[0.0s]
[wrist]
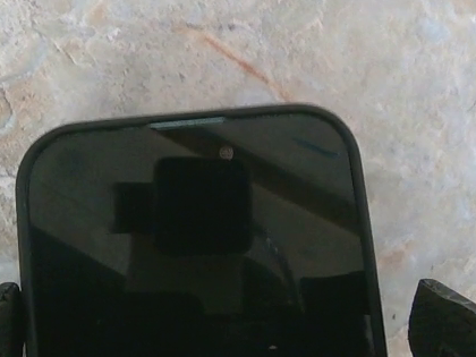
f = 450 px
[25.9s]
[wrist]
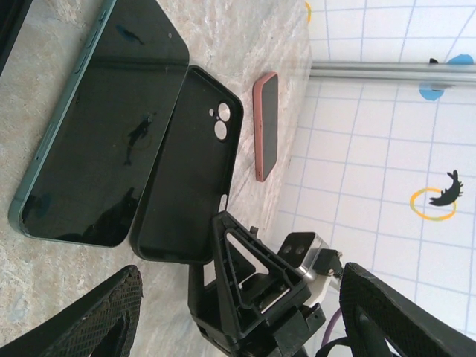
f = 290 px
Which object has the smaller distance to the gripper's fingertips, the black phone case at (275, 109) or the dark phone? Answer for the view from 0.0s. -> the dark phone
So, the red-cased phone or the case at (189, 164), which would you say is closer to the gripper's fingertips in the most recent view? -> the case
